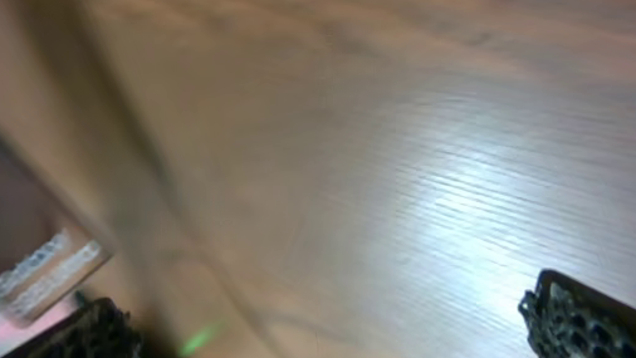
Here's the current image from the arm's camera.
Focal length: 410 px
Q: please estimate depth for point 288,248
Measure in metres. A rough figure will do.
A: ~0.27 metres
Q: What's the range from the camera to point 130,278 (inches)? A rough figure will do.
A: ~18 inches
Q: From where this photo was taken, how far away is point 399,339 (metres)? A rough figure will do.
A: ~0.25 metres
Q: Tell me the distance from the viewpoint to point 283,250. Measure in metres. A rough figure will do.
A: ~0.28 metres
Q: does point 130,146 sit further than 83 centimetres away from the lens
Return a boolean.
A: False
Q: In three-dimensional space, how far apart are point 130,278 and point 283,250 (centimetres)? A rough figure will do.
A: ~26 centimetres
